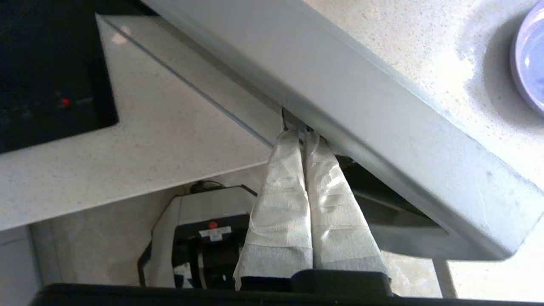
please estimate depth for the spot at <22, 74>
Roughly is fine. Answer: It's about 37cm away.
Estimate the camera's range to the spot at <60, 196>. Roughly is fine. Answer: Maybe 37cm.
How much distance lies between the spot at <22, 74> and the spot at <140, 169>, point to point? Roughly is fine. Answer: That's roughly 21cm.
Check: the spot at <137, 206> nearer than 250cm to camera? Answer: yes
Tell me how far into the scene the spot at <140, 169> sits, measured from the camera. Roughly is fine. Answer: It's roughly 37cm from the lens.
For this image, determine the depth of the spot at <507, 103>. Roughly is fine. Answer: 40cm.
